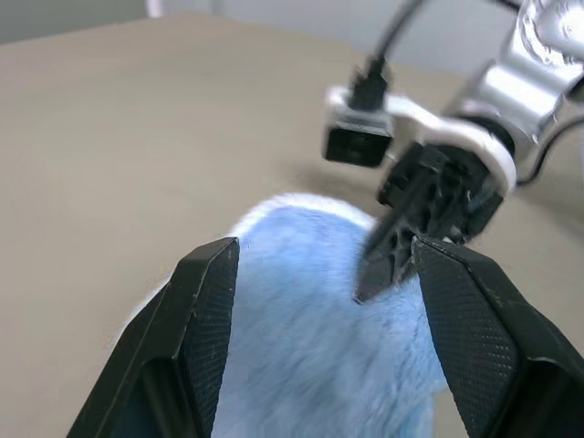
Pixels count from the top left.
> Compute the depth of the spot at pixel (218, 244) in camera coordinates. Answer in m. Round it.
About 0.10m.
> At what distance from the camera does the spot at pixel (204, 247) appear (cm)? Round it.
9cm.
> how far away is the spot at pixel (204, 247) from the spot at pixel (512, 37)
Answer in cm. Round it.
Just about 22cm.
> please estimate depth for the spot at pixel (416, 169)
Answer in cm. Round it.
Maybe 19cm.
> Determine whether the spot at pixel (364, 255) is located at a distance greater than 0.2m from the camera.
No
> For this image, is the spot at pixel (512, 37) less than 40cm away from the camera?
Yes
